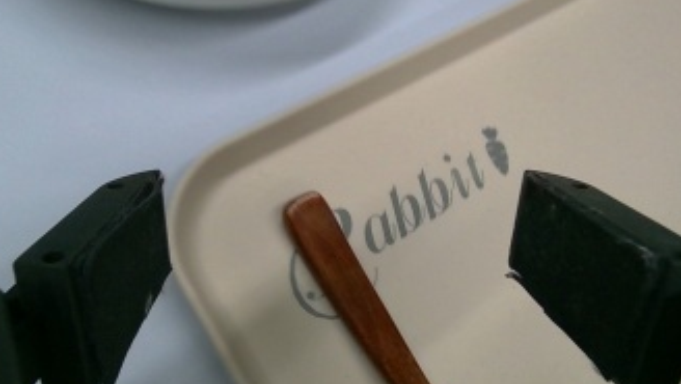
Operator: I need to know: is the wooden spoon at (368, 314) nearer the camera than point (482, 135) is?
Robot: Yes
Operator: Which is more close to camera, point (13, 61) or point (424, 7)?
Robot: point (13, 61)
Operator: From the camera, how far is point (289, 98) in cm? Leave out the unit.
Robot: 17.3
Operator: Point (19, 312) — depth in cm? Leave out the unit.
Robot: 6.6
